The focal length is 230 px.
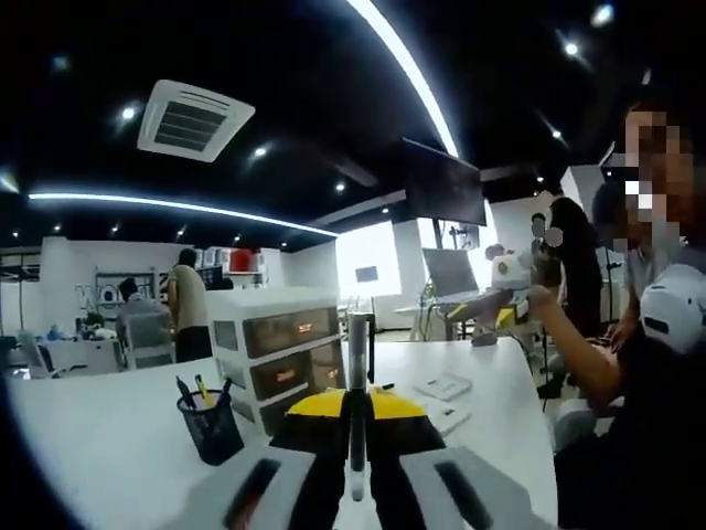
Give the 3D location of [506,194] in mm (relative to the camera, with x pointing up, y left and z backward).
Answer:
(1725, -3002, -3744)

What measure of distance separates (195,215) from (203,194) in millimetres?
788

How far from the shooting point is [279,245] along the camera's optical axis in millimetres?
5849

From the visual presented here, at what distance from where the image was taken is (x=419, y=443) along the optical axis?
0.204ft

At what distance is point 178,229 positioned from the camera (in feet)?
11.940

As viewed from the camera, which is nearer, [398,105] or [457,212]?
[457,212]

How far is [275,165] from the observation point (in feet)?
9.354

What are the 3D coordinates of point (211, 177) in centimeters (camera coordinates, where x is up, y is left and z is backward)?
(149.6, 210.4, -264.3)

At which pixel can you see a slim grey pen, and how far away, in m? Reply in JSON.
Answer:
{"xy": [359, 370], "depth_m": 0.106}

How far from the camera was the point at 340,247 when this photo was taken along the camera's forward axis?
5.690 metres

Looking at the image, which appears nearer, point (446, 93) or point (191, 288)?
point (191, 288)

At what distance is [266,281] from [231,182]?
2.943m

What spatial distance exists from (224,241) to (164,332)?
390.3cm

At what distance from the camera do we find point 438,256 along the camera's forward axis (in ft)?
3.222

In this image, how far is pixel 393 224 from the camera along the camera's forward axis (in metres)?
5.189

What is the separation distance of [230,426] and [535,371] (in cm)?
240.7

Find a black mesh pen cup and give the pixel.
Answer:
(210, 426)

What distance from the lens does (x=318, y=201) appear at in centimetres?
430.7

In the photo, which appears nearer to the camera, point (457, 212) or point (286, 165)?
point (457, 212)
